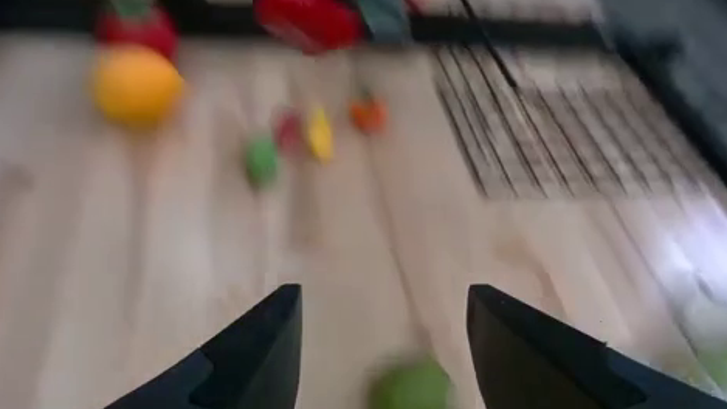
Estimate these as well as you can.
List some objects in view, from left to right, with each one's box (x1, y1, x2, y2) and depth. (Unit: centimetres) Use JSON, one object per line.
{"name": "orange fruit", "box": [91, 45, 184, 130], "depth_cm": 41.2}
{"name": "green round fruit", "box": [245, 138, 279, 187], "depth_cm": 40.6}
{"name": "small orange pepper", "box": [349, 96, 388, 135], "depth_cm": 46.3}

